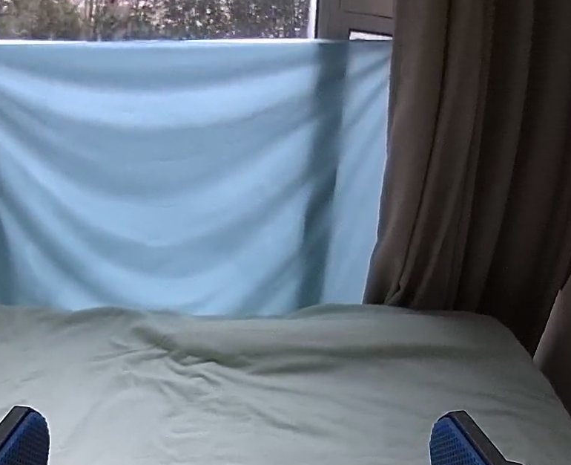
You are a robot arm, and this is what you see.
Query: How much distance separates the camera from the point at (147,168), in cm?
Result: Somewhere near 108.5 centimeters.
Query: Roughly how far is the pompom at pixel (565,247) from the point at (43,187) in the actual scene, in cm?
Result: I don't see any pompom in this image.
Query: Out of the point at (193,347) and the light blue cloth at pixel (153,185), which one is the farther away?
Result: The light blue cloth at pixel (153,185) is deeper.
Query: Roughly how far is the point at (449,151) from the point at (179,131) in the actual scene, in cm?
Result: Roughly 61.5 centimeters.
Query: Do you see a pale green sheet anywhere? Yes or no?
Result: yes
